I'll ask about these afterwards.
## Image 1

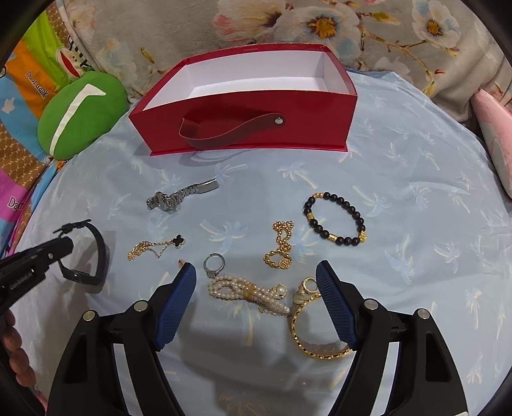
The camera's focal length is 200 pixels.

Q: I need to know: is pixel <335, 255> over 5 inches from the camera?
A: yes
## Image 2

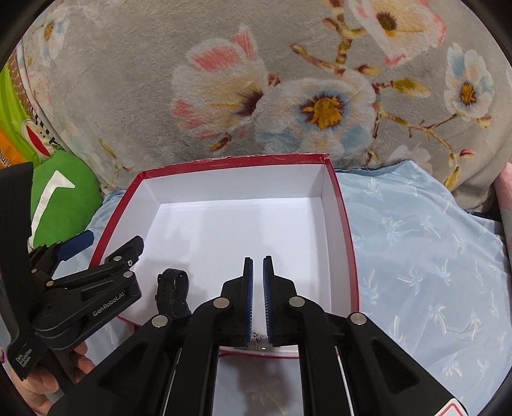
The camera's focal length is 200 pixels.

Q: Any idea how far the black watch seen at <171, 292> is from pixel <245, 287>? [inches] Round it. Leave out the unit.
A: 7
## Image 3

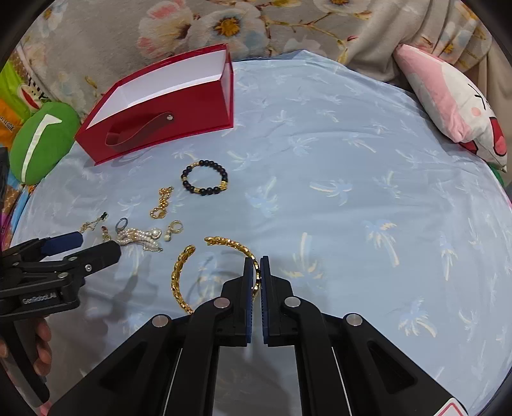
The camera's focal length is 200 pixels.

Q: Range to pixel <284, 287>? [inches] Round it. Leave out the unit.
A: 4
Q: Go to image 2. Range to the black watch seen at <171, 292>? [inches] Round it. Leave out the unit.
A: 9
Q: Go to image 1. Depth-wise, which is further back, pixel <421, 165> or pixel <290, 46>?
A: pixel <290, 46>
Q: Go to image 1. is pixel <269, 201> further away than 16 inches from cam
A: no
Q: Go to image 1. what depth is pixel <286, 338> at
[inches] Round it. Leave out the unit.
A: 5
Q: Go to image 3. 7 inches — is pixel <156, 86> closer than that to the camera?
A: no
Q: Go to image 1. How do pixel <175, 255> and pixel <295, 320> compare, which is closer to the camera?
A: pixel <295, 320>
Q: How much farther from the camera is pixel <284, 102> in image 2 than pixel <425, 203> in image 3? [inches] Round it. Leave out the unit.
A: 3
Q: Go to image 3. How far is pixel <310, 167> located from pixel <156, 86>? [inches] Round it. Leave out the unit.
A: 19
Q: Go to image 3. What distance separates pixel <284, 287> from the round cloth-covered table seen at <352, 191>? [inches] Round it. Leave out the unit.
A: 6
